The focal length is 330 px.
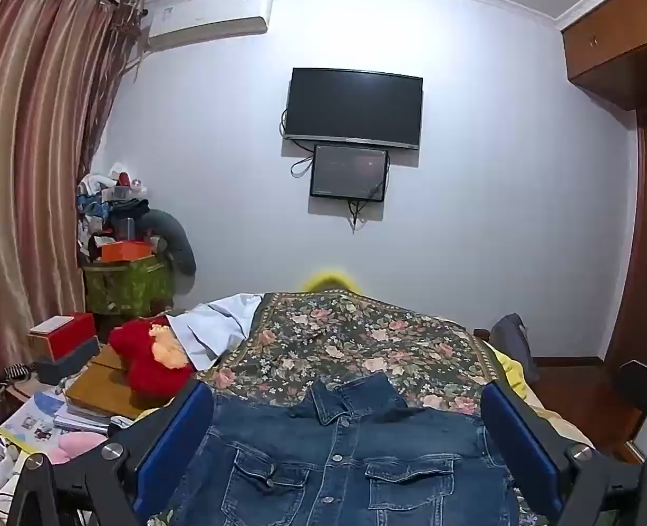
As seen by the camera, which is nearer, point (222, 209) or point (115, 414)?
point (115, 414)

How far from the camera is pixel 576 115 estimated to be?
5.090ft

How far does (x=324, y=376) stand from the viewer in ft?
2.352

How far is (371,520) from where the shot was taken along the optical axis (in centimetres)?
29.7

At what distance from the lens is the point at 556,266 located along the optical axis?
173.8 cm

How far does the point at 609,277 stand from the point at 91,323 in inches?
122.59

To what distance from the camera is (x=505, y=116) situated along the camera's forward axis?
1.624 m

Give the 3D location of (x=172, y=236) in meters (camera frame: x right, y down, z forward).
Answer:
(-0.879, -0.166, 1.735)

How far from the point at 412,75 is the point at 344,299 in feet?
4.674

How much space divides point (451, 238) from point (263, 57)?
159.4 cm

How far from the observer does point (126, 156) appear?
6.068 feet

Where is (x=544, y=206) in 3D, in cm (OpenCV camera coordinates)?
(139.0, -39.5, 168.7)

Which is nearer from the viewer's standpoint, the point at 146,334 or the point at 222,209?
the point at 146,334

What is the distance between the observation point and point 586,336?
70.55 inches

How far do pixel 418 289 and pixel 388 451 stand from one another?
147.1 cm

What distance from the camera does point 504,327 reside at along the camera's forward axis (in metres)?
1.704

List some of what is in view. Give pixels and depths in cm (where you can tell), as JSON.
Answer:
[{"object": "floral bedspread", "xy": [373, 341]}, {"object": "low table", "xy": [77, 394], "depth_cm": 59.6}, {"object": "blue denim jacket", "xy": [346, 504], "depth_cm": 35.7}, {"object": "red plush toy", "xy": [151, 357], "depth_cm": 68.6}, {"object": "white cloth", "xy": [213, 325], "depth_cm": 91.7}]

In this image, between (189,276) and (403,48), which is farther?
(189,276)
